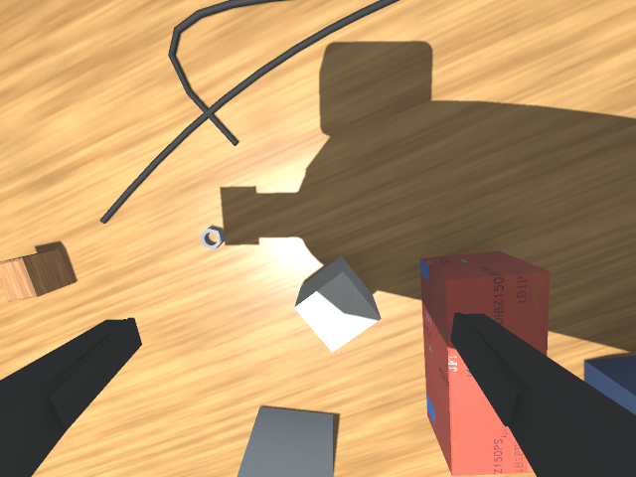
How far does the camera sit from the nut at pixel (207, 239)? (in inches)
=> 7.4 in or so.
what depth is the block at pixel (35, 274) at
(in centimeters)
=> Approximately 17.6 cm.
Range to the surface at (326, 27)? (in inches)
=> The camera is 6.3 in from the surface at (326, 27).
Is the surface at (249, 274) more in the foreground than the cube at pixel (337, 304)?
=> no
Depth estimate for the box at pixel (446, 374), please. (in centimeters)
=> That's 15.6 cm.
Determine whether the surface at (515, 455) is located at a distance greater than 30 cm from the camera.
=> no
